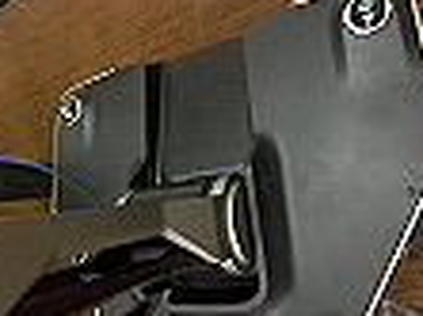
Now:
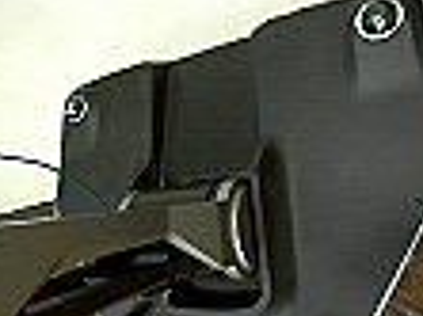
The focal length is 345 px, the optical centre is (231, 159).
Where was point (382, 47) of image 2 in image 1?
[372, 40]
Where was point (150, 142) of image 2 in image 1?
[145, 142]
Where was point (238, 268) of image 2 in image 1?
[234, 261]
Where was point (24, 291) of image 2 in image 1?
[21, 284]
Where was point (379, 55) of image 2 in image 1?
[368, 48]
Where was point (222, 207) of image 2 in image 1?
[218, 201]
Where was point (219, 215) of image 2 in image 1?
[214, 209]
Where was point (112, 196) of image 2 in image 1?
[108, 195]
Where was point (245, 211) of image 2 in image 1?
[241, 206]
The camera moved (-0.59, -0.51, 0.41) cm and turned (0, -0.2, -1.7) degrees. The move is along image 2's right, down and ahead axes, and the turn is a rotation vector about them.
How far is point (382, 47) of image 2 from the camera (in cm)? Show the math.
Same point in image 1: (372, 40)
Lens distortion: small
Without the rotation = (372, 40) rotated by (0, 0.2, 1.7) degrees = (377, 44)
Shift in x = 377 - 382 = -5 px, too small to triangulate
Depth ≈ 42.3 cm
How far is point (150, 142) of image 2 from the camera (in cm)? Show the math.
Same point in image 1: (145, 142)
Lens distortion: small
Without the rotation = (145, 142) rotated by (0, 0.2, 1.7) degrees = (147, 139)
Shift in x = 147 - 150 = -3 px, too small to triangulate
Depth ≈ 56.7 cm
